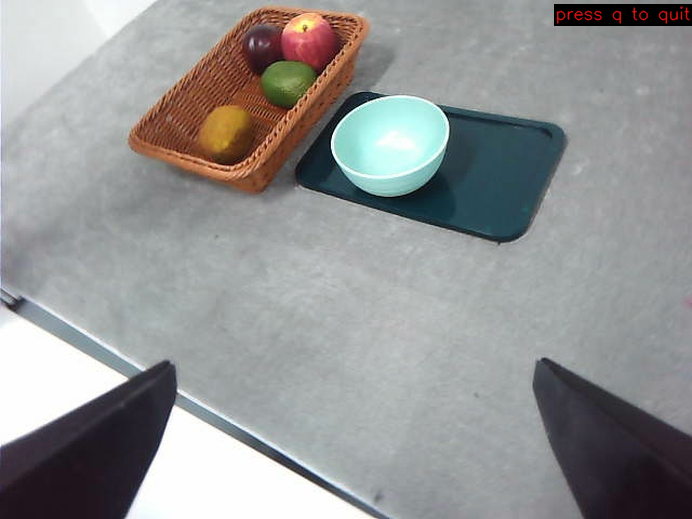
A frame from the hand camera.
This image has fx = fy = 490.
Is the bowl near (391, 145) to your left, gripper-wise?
no
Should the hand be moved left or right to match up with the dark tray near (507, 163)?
right
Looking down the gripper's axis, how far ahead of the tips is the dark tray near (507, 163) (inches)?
approx. 16 inches
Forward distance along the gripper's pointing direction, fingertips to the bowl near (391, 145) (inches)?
approx. 18 inches
